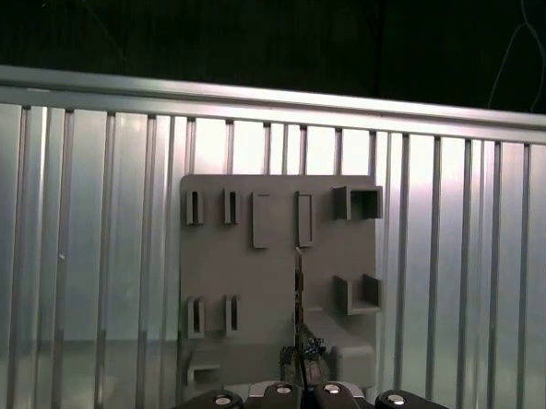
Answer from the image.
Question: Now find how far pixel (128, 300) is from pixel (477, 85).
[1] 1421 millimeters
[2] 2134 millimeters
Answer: 1

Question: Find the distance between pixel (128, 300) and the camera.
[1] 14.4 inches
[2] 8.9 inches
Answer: 1

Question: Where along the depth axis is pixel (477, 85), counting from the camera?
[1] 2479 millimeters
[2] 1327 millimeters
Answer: 2

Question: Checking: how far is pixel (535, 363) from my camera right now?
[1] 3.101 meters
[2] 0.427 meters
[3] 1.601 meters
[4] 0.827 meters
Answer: 2

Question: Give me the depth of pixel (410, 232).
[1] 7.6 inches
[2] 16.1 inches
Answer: 2

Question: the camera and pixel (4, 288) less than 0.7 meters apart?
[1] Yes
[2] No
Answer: 1

